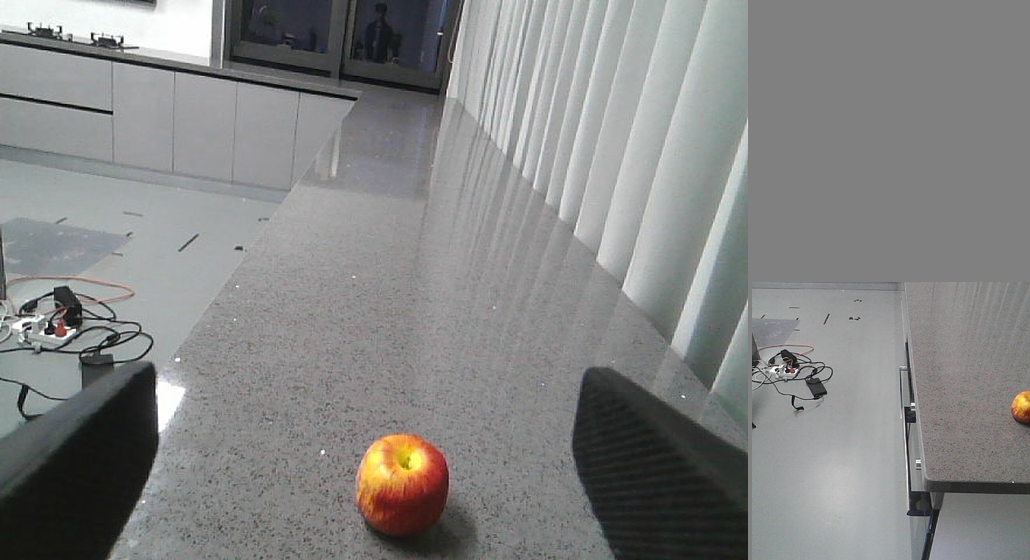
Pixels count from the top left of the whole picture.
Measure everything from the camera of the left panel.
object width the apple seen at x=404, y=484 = 7 cm.
